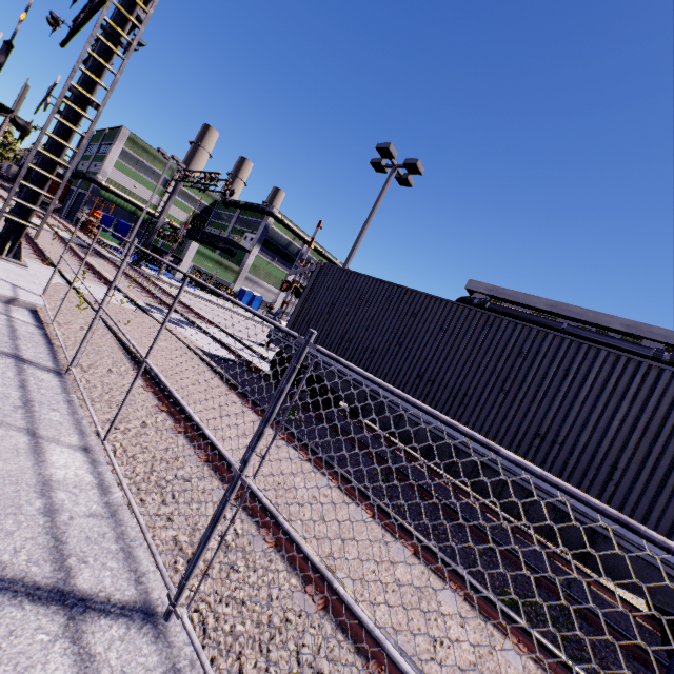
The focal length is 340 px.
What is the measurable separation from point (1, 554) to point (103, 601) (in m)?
0.75

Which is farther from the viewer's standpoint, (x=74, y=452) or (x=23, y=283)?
(x=23, y=283)

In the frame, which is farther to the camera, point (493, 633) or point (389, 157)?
point (389, 157)

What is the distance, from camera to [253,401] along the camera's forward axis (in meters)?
7.19

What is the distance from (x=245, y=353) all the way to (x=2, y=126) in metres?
21.4

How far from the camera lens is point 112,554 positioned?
2652mm

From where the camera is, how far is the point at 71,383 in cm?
474

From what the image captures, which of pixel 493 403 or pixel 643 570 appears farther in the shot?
pixel 493 403

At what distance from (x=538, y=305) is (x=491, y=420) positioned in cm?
1906

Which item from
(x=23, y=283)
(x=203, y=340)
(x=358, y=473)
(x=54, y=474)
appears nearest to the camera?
(x=54, y=474)

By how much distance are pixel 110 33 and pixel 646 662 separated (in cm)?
1688

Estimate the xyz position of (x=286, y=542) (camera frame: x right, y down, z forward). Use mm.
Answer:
(-500, 2060, 3371)

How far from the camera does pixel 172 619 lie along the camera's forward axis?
7.73ft

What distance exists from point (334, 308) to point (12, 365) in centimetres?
683

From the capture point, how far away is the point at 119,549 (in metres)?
2.73

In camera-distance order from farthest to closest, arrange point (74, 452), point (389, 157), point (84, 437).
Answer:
point (389, 157) → point (84, 437) → point (74, 452)

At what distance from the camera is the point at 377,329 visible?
340 inches

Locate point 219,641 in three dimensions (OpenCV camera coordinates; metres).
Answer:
(-0.81, 2.11, 2.33)

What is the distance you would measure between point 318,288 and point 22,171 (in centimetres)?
812

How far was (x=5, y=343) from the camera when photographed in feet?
16.7

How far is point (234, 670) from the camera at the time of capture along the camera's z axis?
7.23ft

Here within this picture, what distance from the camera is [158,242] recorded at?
48344mm

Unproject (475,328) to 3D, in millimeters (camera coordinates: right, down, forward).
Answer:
(2960, -191, 7203)
